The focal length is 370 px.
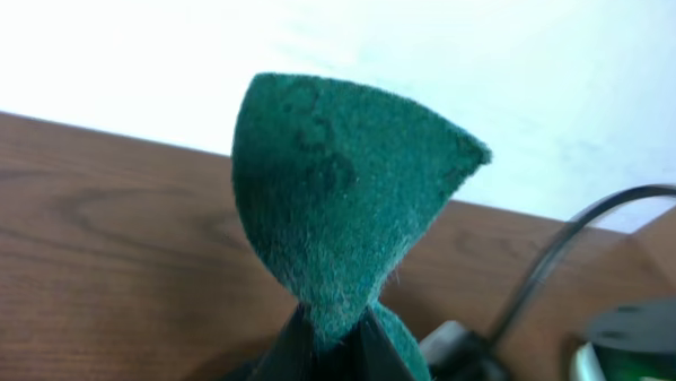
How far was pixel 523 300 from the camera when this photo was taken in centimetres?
48.0

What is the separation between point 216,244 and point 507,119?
0.374 meters

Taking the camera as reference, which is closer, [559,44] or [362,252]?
[362,252]

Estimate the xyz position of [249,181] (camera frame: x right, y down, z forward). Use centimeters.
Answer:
(-2.0, -0.2, 8.2)

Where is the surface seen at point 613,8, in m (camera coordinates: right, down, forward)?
(0.284, -0.188, 0.380)

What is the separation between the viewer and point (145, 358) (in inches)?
9.65

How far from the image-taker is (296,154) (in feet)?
0.259

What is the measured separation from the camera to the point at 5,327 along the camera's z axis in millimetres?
223

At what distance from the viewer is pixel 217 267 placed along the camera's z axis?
317mm

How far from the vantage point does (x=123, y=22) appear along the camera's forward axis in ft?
0.918

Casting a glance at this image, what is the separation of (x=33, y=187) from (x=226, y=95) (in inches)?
6.92

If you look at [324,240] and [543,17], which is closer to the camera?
[324,240]

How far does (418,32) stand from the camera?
347mm

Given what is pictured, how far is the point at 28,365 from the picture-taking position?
0.215m

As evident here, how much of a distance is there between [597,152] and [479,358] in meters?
0.494

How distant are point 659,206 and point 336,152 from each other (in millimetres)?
866

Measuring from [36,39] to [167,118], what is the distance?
0.365ft

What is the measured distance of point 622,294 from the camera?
0.610m

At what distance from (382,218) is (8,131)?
1.266 feet

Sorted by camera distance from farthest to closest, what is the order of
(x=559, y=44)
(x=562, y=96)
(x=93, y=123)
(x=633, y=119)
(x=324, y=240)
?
(x=633, y=119), (x=562, y=96), (x=559, y=44), (x=93, y=123), (x=324, y=240)

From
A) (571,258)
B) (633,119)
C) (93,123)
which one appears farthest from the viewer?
(571,258)

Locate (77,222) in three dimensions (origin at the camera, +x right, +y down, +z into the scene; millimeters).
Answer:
(-209, 25, 288)
